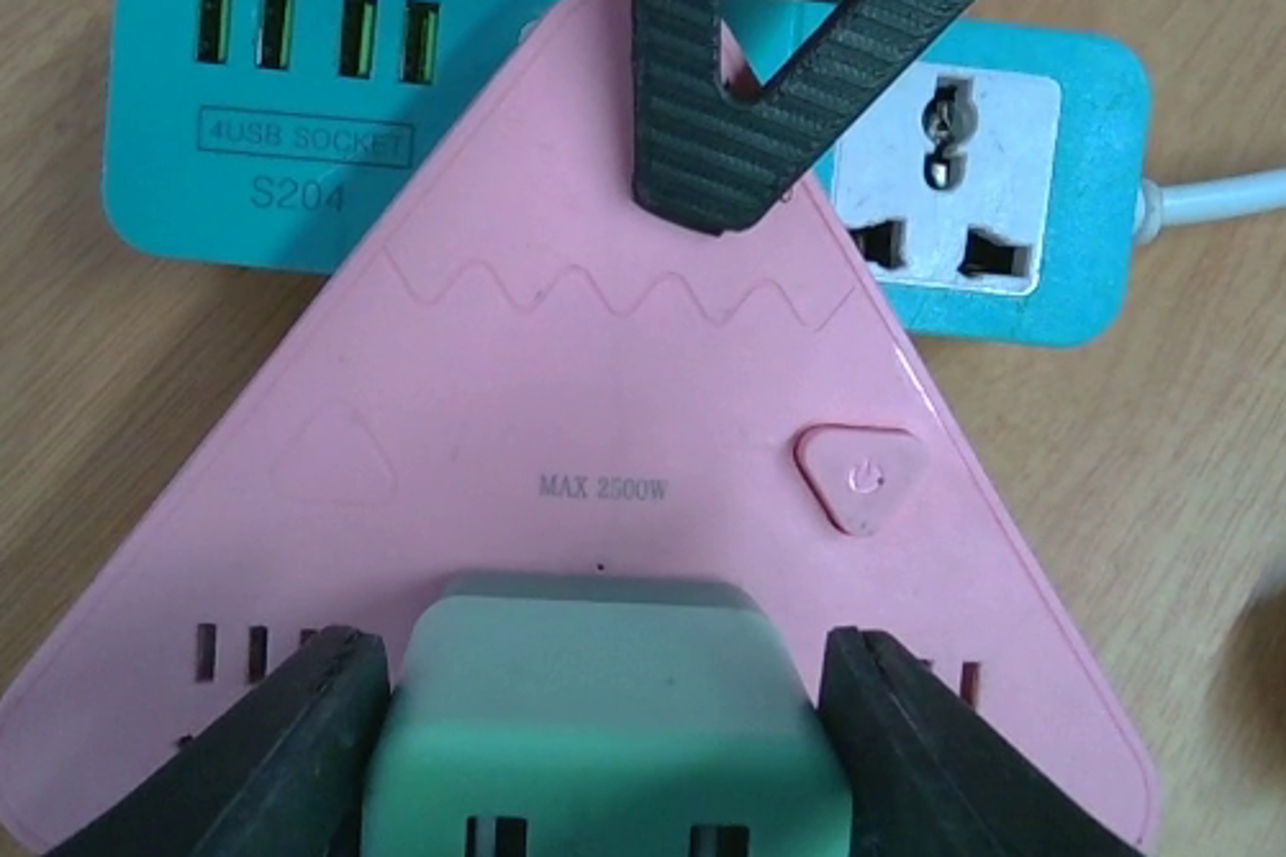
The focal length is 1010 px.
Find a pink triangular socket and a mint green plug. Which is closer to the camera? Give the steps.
Pink triangular socket: at (560, 388), depth ≈ 12.0 cm
Mint green plug: at (604, 750), depth ≈ 7.9 cm
Compare the depths: 7.9 < 12.0
Closer to the camera: mint green plug
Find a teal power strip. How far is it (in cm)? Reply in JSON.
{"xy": [278, 106], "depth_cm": 14.8}
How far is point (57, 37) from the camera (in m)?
0.194
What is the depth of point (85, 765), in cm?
12.0
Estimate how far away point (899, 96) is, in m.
0.150
